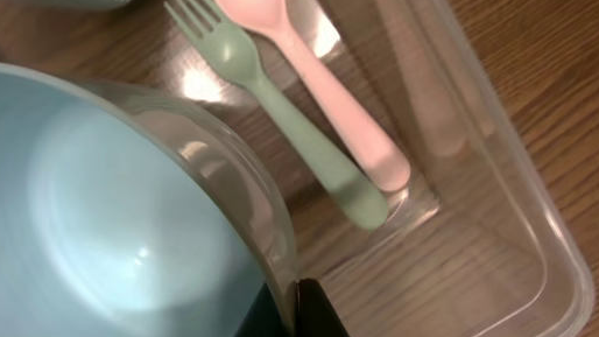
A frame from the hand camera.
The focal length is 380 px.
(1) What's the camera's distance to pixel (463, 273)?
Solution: Pixel (463, 273) has a depth from the camera of 9.1 inches.
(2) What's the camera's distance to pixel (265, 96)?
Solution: Pixel (265, 96) has a depth from the camera of 8.0 inches.
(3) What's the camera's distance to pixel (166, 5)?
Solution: Pixel (166, 5) has a depth from the camera of 7.6 inches.
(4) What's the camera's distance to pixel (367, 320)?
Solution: Pixel (367, 320) has a depth from the camera of 9.3 inches.
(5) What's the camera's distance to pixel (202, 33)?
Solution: Pixel (202, 33) has a depth from the camera of 7.6 inches.
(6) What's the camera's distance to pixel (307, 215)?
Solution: Pixel (307, 215) has a depth from the camera of 8.7 inches.
